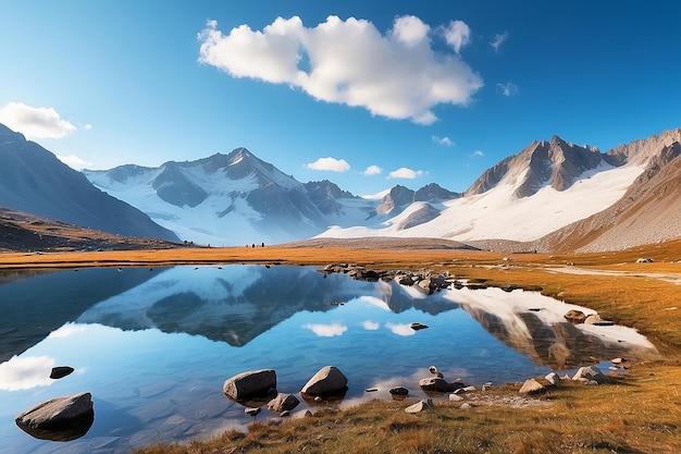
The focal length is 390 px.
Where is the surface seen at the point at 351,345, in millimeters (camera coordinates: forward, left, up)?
(36000, -1048, -10874)

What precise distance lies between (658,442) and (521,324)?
31.8 meters

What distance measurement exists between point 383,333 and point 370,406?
818 inches

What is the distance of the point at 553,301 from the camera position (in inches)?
2269

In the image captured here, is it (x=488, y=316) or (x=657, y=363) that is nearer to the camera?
(x=657, y=363)

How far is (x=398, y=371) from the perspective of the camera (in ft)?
91.5

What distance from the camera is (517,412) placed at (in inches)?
696

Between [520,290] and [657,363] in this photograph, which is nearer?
[657,363]

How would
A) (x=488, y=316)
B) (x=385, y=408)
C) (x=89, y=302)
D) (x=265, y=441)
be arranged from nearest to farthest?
(x=265, y=441) → (x=385, y=408) → (x=488, y=316) → (x=89, y=302)

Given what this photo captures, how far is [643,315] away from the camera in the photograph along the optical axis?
4116 centimetres

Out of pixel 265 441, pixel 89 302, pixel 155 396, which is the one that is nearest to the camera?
pixel 265 441

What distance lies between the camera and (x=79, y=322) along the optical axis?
154 ft

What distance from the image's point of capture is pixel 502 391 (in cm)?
2253

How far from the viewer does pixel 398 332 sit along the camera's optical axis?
41344 millimetres

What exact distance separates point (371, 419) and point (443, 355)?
16577 millimetres

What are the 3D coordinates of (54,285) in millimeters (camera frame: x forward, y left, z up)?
(74938, 54514, -11214)

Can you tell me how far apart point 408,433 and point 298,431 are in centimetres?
509

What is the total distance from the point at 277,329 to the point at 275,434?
27.2 meters

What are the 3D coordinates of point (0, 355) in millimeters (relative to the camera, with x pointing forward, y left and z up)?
(32312, 27983, -10567)

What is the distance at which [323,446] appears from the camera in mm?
14781

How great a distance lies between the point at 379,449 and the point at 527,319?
3779 cm

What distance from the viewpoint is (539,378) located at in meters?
23.8

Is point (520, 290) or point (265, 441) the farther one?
point (520, 290)
